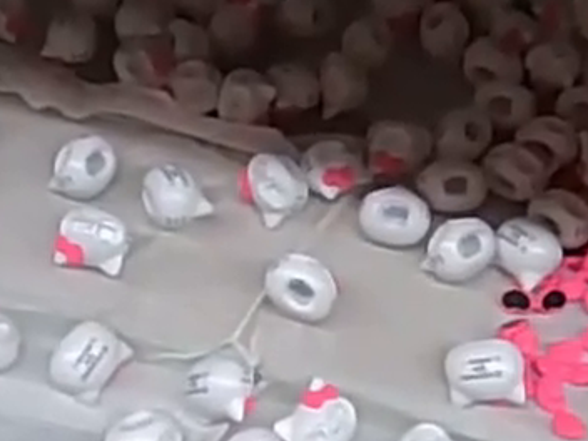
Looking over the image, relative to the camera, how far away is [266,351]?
0.432m

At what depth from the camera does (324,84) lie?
49.4cm

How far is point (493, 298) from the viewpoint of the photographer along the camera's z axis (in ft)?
1.486

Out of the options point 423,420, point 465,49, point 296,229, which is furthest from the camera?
point 465,49

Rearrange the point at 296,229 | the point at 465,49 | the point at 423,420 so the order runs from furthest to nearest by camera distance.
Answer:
the point at 465,49 > the point at 296,229 > the point at 423,420

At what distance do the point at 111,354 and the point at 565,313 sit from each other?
164mm

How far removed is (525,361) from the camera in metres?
0.428

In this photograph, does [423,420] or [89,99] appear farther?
[89,99]

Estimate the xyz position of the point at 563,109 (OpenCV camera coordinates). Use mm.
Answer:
(110, -45, 498)

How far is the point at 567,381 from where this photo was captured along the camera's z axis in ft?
1.410

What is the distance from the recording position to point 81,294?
1.447ft

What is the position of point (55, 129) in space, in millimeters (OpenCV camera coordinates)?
(-93, -36, 475)

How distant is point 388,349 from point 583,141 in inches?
4.68

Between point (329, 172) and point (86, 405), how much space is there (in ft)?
0.410

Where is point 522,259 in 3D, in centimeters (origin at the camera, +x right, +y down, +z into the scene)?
(8.3, 1.4, 44.7)

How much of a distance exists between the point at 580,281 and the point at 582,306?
1.0 cm

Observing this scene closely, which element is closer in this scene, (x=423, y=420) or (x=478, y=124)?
(x=423, y=420)

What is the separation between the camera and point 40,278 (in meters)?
0.444

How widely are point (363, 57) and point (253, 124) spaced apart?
2.28 inches

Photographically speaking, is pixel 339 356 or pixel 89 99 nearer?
pixel 339 356

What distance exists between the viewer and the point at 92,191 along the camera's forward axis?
45.7 centimetres

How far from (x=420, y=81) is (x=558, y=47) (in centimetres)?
5.8

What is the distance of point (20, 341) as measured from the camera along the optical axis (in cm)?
43.6
